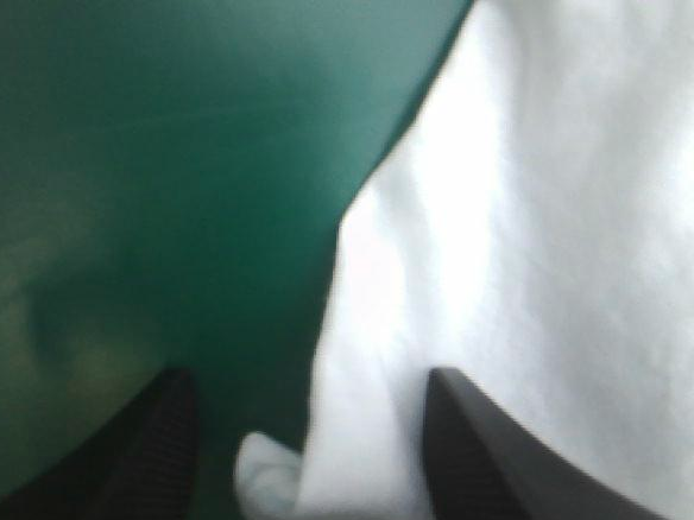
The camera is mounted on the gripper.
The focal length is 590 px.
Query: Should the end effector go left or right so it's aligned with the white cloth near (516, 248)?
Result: right
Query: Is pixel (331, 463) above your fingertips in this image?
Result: no
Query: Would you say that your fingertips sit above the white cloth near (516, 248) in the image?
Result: no
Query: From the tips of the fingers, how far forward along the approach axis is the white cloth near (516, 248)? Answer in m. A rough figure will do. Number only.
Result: 0.01
